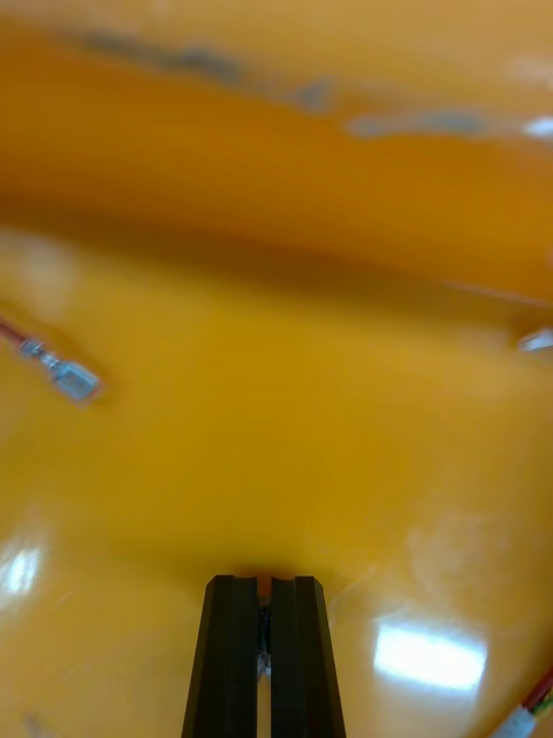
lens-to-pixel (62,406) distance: 3.9 inches
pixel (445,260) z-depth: 3.7 inches
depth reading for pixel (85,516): 4.0 inches
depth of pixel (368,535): 4.1 inches
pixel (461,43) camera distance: 3.4 inches
